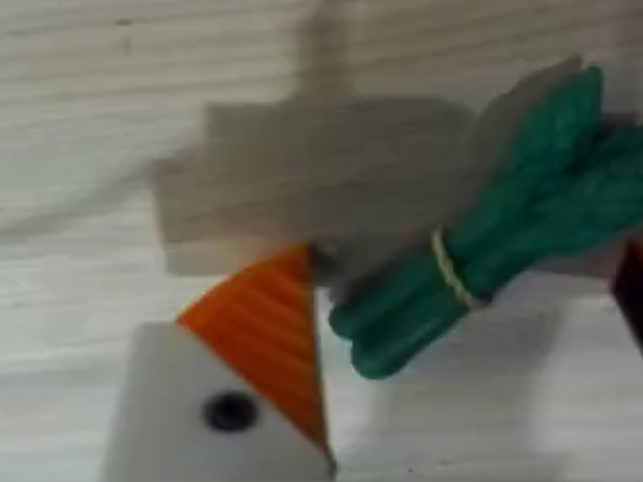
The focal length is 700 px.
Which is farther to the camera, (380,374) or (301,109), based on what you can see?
(380,374)

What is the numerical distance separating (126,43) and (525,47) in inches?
3.38

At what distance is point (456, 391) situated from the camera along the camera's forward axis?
24.7 cm

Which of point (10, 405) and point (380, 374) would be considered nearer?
point (380, 374)

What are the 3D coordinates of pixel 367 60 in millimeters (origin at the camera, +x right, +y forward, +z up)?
(10, 155, 39)

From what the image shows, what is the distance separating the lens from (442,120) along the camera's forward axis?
166 mm

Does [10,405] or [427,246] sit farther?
[10,405]

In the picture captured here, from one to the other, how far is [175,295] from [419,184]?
0.260ft

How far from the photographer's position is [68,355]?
226 millimetres

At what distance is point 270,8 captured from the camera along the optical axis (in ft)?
0.477

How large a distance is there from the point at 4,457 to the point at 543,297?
0.208 metres

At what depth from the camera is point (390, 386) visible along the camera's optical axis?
243 mm

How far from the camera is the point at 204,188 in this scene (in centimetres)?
17.9

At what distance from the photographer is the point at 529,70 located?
0.158m

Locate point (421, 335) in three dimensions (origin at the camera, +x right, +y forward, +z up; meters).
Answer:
(0.026, 0.184, -0.025)

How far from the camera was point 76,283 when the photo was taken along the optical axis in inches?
7.95

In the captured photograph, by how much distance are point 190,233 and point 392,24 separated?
0.256 ft

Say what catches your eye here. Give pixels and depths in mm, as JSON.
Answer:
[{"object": "vegetable", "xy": [510, 223], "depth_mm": 165}]
